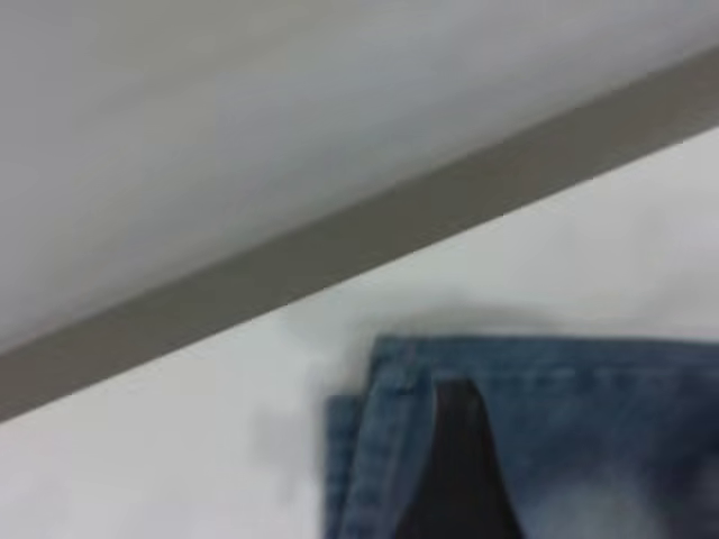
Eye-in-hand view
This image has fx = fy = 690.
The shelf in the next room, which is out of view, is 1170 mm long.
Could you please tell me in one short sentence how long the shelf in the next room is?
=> The shelf in the next room is 1170 mm long.
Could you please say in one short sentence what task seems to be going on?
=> The gripper seems to be handling or folding a denim item on a white surface.
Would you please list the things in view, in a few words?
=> Blue denim cloth, white surface, grey band, dark gripper finger.
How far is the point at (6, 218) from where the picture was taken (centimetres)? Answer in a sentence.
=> That's 37.3 centimetres.
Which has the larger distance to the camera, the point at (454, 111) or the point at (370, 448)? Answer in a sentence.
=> The point at (454, 111) is farther.
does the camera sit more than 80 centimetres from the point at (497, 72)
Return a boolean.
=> false
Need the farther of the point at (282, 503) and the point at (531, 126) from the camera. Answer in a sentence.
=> It's the point at (531, 126).
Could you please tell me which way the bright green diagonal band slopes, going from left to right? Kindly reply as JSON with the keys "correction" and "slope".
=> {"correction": "The diagonal band is grey, not bright green.", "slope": "upward from left to right"}
